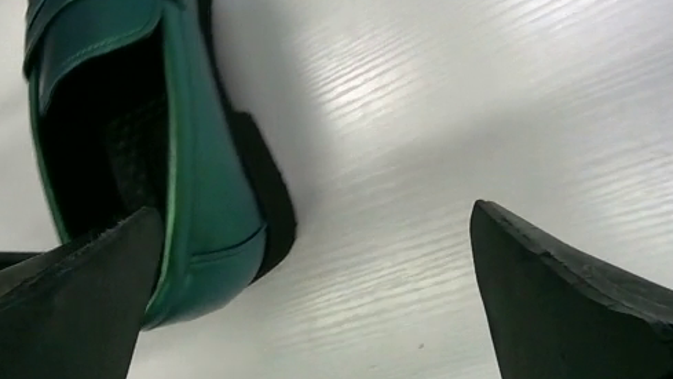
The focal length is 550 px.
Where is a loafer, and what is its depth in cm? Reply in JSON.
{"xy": [135, 124], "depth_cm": 26.8}
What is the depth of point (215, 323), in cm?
32.0
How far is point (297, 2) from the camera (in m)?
0.28
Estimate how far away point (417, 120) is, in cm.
26.7
